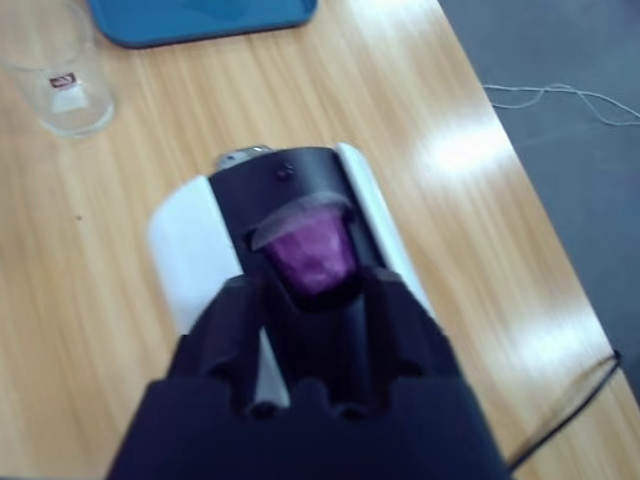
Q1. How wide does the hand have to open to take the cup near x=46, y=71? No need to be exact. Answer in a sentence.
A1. To grasp the cup near x=46, y=71, the gripper must open about 7 cm.

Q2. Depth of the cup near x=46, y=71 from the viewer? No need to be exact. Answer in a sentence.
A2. The distance between the lens and the cup near x=46, y=71 is 26 cm.

